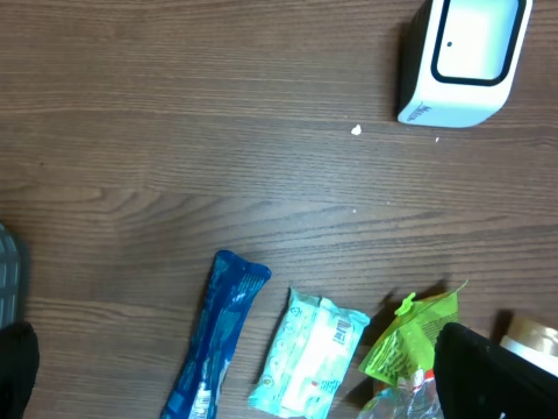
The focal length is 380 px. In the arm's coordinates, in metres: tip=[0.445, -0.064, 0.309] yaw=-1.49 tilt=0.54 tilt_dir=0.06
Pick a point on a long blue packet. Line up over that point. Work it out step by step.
Long blue packet: pixel (241, 277)
Going straight down, the gripper lands at: (225, 268)
Gap right in the image: about 0.015 m
Gap up in the image: about -0.008 m
Image right, in the arm's axes = (cos(yaw), sin(yaw)) = (cos(-1.49), sin(-1.49)) = (0.081, -0.997)
Image up, in the arm's axes = (-sin(yaw), cos(yaw)) = (0.997, 0.081)
Move = gap right * image right + gap up * image up = 0.015 * (0.081, -0.997) + (-0.008) * (0.997, 0.081) = (-0.007, -0.016) m
Goal = tip + move = (0.445, -0.064) + (-0.007, -0.016) = (0.438, -0.080) m
Length of the move = sqrt((-0.007)^2 + (-0.016)^2) = 0.017 m
Lined up already (within 0.02 m)? 0.017 < 0.02, so yes
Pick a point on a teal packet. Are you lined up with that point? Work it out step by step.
Teal packet: pixel (320, 329)
Going straight down, the gripper lands at: (225, 268)
Gap right in the image: about 0.093 m
Gap up in the image: about -0.060 m
Image right, in the arm's axes = (cos(yaw), sin(yaw)) = (cos(-1.49), sin(-1.49)) = (0.081, -0.997)
Image up, in the arm's axes = (-sin(yaw), cos(yaw)) = (0.997, 0.081)
Move = gap right * image right + gap up * image up = 0.093 * (0.081, -0.997) + (-0.060) * (0.997, 0.081) = (-0.052, -0.098) m
Goal = tip + move = (0.445, -0.064) + (-0.052, -0.098) = (0.393, -0.162) m
Length of the move = sqrt((-0.052)^2 + (-0.098)^2) = 0.111 m
Lined up (within 0.02 m)? 0.111 >= 0.02, so no
